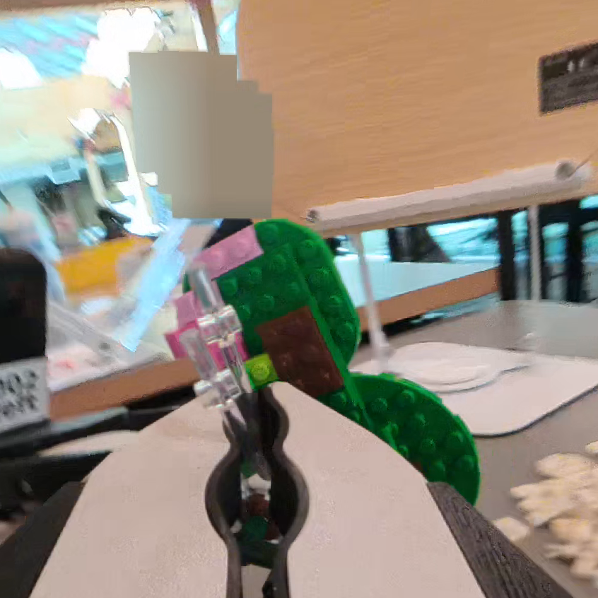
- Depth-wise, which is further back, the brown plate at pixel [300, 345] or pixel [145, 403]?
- pixel [145, 403]
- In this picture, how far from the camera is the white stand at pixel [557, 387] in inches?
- 18.5 in
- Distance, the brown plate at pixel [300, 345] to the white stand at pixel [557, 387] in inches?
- 15.3 in
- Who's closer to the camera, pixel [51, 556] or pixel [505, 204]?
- pixel [51, 556]
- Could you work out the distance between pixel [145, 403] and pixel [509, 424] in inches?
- 14.8 in
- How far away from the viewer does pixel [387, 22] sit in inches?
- 20.5 in
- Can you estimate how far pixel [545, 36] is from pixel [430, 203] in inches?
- 5.2 in
